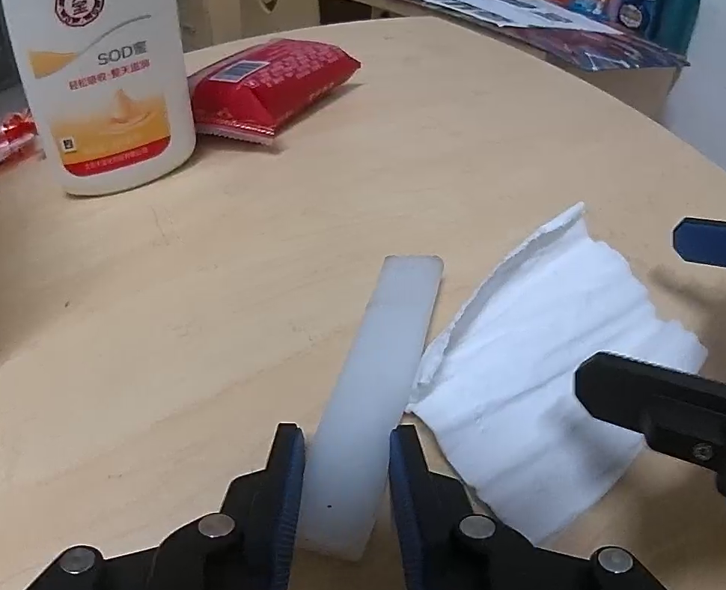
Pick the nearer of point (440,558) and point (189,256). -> Point (440,558).
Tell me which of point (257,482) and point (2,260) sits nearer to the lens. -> Point (257,482).
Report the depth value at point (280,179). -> 8.6 inches.
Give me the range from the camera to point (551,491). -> 4.6 inches.
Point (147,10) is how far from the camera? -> 6.1 inches.
